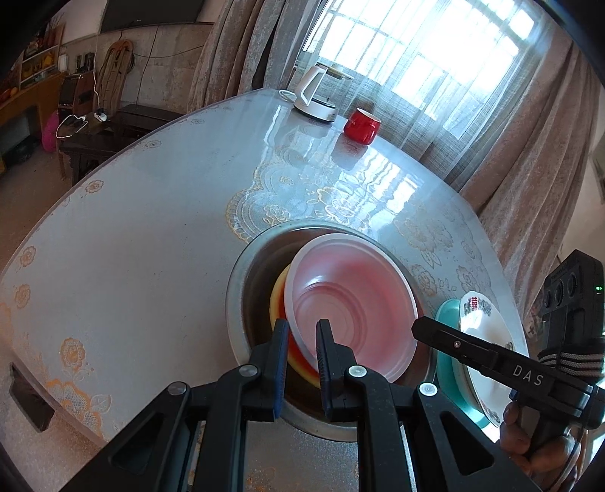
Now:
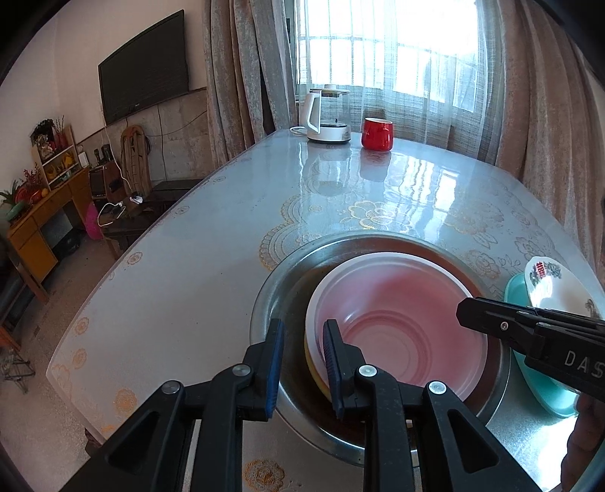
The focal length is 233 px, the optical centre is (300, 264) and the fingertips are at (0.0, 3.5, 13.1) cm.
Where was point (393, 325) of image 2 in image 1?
[339, 298]
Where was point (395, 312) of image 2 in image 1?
[345, 288]
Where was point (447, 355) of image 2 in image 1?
[381, 337]
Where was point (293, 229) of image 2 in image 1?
[262, 196]
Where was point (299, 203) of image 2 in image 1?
[272, 170]
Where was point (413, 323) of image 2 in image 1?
[356, 302]
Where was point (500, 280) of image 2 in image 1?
[435, 299]
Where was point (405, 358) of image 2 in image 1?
[344, 328]
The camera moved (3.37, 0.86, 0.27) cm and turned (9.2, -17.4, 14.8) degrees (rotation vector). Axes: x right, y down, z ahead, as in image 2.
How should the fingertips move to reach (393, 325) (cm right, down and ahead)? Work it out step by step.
Same point in image 1: (339, 298)
Lens distortion: too large to triangulate
Estimated depth ≈ 17.1 cm
Right of the camera ≈ 7.4 cm
Down from the camera ≈ 4.9 cm
From the fingertips = (right, down, depth) - fingertips = (7.4, 4.9, 17.1) - (0.0, 3.5, 13.1) = (7.4, 1.4, 4.0) cm
Between the fingers? no
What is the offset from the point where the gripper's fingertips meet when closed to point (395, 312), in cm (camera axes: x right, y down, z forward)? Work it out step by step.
Same point in image 1: (345, 288)
Lens distortion: too large to triangulate
Estimated depth ≈ 17.1 cm
Right of the camera ≈ 7.5 cm
Down from the camera ≈ 3.8 cm
From the fingertips = (right, down, depth) - fingertips = (7.5, 3.8, 17.1) - (0.0, 3.5, 13.1) = (7.5, 0.3, 4.0) cm
Between the fingers? no
